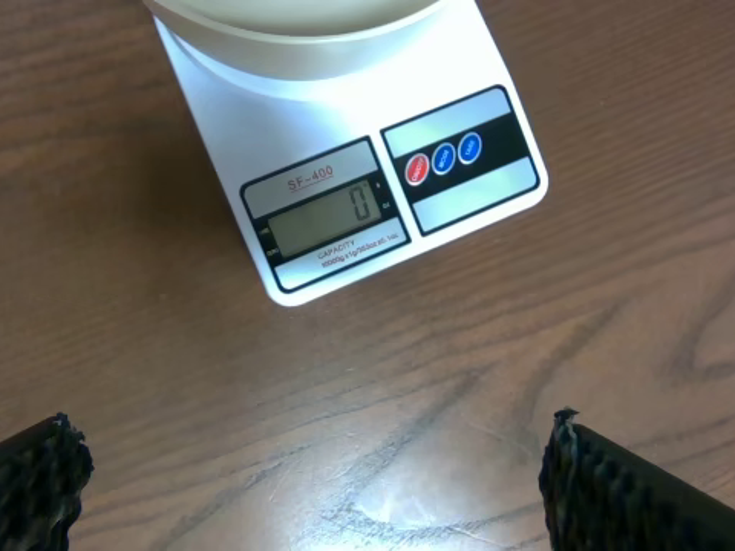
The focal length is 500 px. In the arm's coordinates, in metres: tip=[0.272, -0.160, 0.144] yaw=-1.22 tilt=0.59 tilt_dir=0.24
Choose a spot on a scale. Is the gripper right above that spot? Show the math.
Scale: pixel (377, 159)
Where the gripper would land: (292, 385)
Error right in the image ≈ 0.038 m
Error up in the image ≈ 0.107 m
Image right, in the arm's axes = (cos(yaw), sin(yaw)) = (cos(-1.22), sin(-1.22)) = (0.344, -0.939)
Image up, in the arm's axes = (-sin(yaw), cos(yaw)) = (0.939, 0.344)
Move = error right · image right + error up · image up = 0.038 · (0.344, -0.939) + 0.107 · (0.939, 0.344) = (0.114, 0.001) m
Target = tip + move = (0.272, -0.160) + (0.114, 0.001) = (0.386, -0.159) m
Distance to move = √(0.114² + 0.001²) = 0.114 m
Lined up (within 0.02 m)? 0.114 ≥ 0.02, so no
